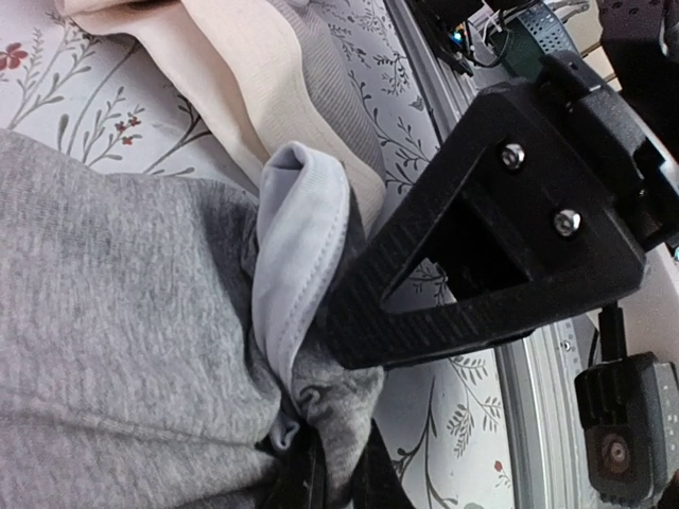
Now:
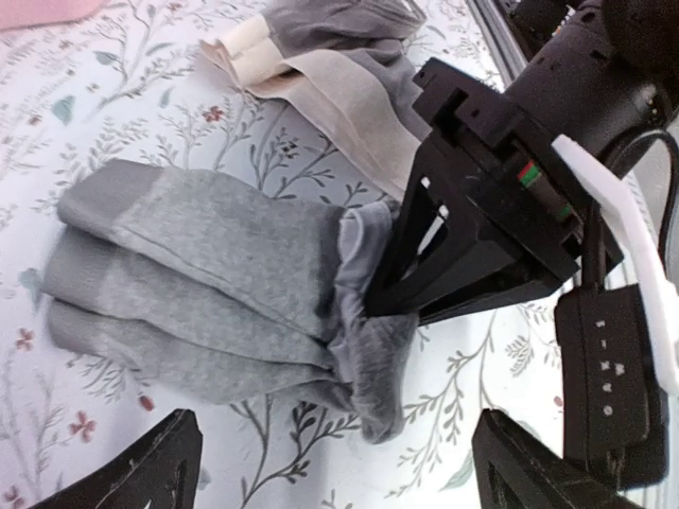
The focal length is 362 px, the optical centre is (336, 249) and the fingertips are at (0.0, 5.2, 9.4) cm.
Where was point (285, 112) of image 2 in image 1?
[129, 62]
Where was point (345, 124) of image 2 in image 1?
[232, 90]
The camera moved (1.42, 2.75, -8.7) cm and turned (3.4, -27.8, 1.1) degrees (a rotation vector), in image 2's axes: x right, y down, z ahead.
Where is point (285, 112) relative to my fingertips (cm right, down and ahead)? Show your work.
Same point in image 1: (129, 62)
Lens distortion: too large to triangulate
Depth ≈ 22.3 cm
Right of the camera ≈ -3.3 cm
Down from the camera ≈ -8.9 cm
From the fingertips = (right, down, depth) - fingertips = (-3.3, -8.9, 22.3) - (0.0, 5.2, 9.4) = (-3.3, -14.1, 12.9) cm
Between the fingers? no
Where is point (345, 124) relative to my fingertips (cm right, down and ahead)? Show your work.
Same point in image 1: (232, 90)
Lens distortion: too large to triangulate
Depth ≈ 20.0 cm
Right of the camera ≈ 0.5 cm
Down from the camera ≈ -7.2 cm
From the fingertips = (right, down, depth) - fingertips = (0.5, -7.2, 20.0) - (0.0, 5.2, 9.4) = (0.5, -12.4, 10.6) cm
Between the fingers? no
